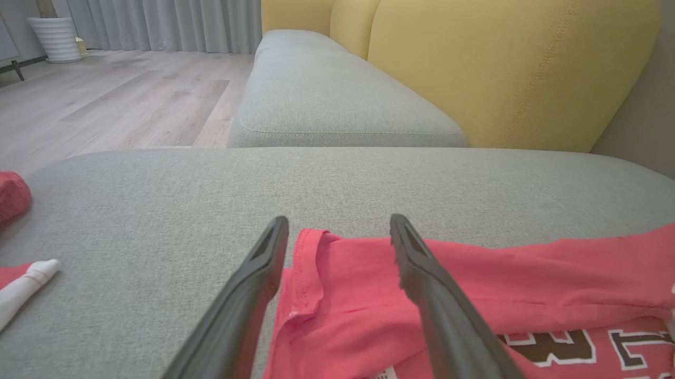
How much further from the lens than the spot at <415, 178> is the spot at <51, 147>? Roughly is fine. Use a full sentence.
Measured from the camera, the spot at <51, 147> sits behind the spot at <415, 178> by 71 centimeters.
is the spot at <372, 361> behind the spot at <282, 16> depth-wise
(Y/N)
N
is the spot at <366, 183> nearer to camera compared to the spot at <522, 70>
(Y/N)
Y
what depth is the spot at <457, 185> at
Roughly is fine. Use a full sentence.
From where the picture was taken, the spot at <457, 185> is about 31 centimeters away.
